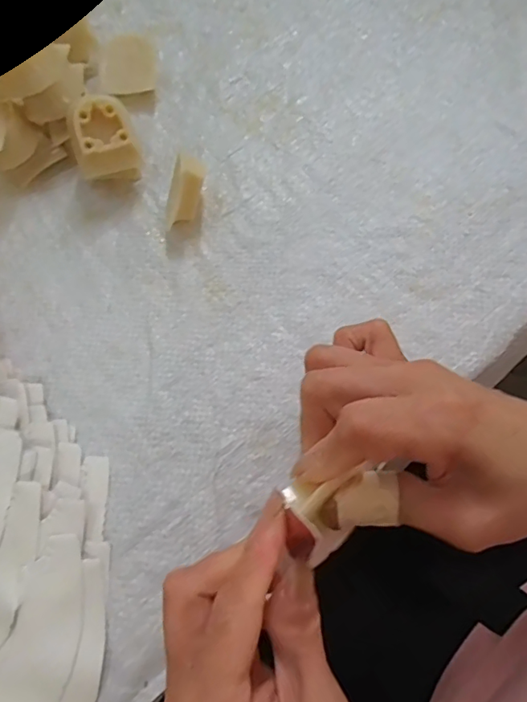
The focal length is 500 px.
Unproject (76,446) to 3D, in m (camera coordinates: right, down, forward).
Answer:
(-0.104, 0.054, 0.278)

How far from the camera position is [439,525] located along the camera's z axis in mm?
185

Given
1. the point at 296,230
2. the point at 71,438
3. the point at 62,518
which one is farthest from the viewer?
the point at 296,230

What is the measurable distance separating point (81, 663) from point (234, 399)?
0.147 m

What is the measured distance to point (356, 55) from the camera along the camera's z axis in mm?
361

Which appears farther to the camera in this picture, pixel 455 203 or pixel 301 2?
pixel 301 2

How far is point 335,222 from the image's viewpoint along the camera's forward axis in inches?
12.57

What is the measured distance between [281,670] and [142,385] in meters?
0.163

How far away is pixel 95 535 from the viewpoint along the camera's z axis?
0.848ft

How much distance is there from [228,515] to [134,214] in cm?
19.8

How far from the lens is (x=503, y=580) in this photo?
301mm

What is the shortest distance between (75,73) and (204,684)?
34.4 cm

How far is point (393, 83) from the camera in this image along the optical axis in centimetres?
34.9

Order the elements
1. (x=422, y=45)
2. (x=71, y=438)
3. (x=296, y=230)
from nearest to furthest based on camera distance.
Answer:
(x=71, y=438) < (x=296, y=230) < (x=422, y=45)

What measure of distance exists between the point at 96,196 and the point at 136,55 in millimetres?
109

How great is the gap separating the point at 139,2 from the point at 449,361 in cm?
35.5

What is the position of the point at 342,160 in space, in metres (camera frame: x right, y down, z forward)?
(0.053, -0.127, 0.331)

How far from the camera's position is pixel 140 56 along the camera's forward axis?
0.351 meters

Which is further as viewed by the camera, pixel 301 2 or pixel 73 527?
pixel 301 2

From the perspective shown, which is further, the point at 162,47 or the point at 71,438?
the point at 162,47

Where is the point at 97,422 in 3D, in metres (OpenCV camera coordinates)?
(-0.094, 0.041, 0.283)

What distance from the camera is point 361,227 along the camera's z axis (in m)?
0.317

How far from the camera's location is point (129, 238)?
12.53 inches
